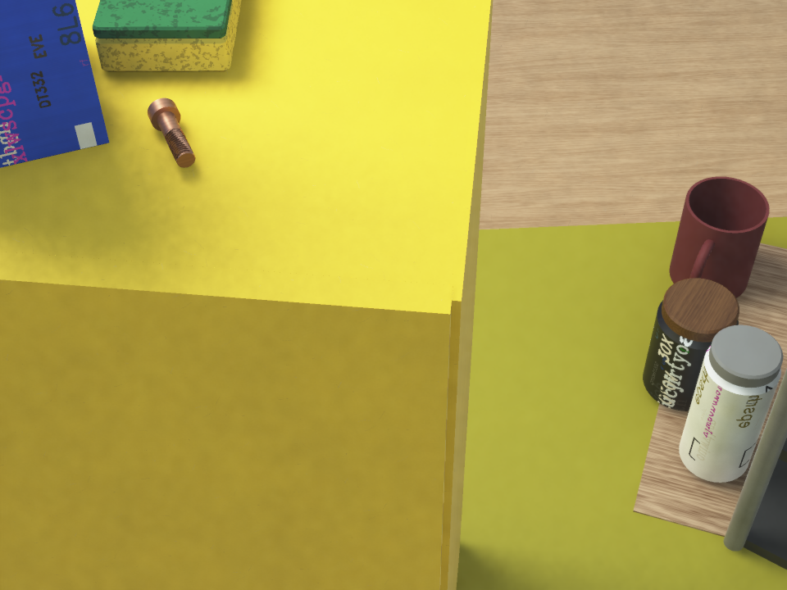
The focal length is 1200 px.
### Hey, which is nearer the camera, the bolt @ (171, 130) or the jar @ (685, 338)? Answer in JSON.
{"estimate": "bolt"}

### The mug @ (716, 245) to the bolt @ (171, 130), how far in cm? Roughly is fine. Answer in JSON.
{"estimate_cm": 77}

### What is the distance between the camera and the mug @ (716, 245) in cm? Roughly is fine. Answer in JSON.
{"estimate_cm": 114}

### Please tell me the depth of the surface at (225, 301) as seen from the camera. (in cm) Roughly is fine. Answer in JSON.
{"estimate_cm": 44}

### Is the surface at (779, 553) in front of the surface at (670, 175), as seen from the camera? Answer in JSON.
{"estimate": true}

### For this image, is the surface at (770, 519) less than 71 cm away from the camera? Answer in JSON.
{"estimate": false}

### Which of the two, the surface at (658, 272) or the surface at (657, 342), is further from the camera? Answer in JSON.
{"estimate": "surface at (658, 272)"}

